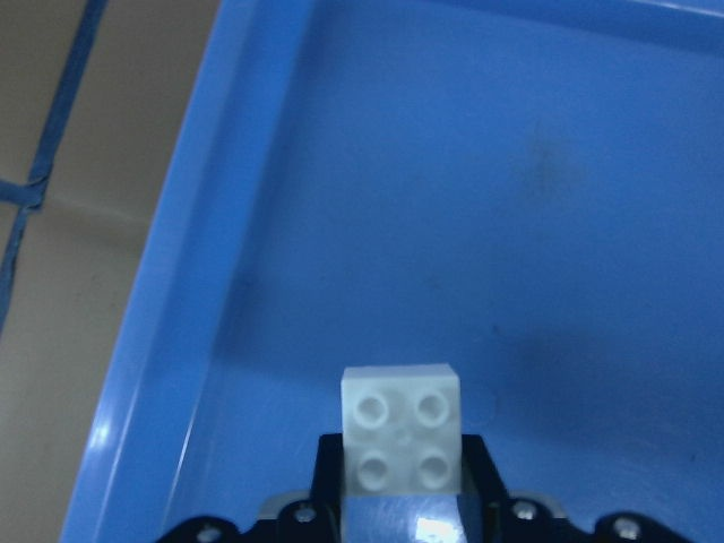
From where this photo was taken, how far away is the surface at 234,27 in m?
0.192
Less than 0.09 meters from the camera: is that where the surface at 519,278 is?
No
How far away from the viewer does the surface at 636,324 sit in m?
0.197
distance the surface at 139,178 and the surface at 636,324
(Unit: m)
0.209
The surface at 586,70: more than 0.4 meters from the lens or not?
No
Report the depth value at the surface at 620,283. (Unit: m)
0.199
